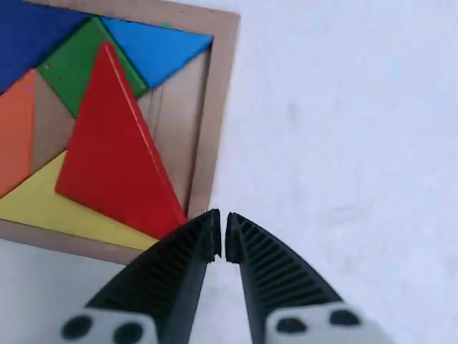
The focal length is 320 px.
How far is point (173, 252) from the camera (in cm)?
10.5
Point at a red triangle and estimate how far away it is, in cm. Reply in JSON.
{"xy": [113, 173], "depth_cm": 14.8}
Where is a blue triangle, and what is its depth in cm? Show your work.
Position in the image: (158, 50)
Edges: (147, 84), (157, 26)
Apparent size = sqrt((157 - 147)^2 + (84 - 26)^2) = 59 px
True size ≈ 2.4 cm
Distance = focal length * true size / apparent size = 320 * 2.4 / 59 = 13.0 cm
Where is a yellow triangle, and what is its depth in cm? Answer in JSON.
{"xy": [32, 204], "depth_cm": 16.1}
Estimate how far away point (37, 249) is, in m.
0.17
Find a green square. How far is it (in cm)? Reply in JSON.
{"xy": [67, 69], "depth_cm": 14.4}
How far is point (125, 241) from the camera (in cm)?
16.1
